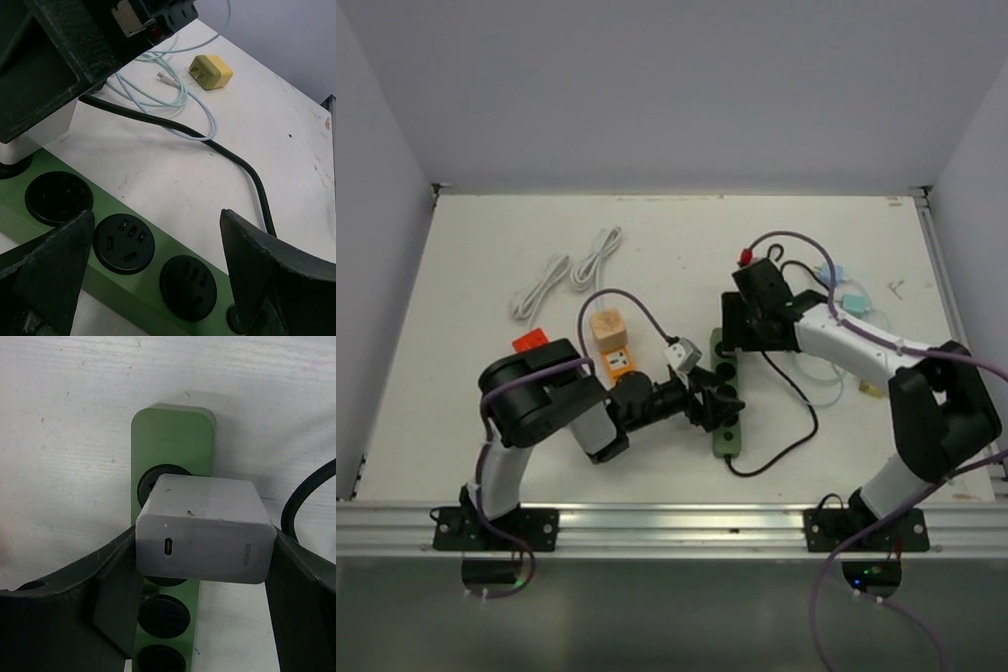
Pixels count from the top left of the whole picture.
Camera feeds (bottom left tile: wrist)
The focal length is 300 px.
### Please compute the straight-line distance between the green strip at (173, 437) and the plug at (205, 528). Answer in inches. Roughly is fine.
Just about 3 in.

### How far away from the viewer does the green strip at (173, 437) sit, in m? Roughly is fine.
It's 0.16 m away.

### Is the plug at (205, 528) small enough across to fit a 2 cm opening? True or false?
False.

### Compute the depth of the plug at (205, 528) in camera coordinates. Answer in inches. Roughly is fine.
About 5 in.

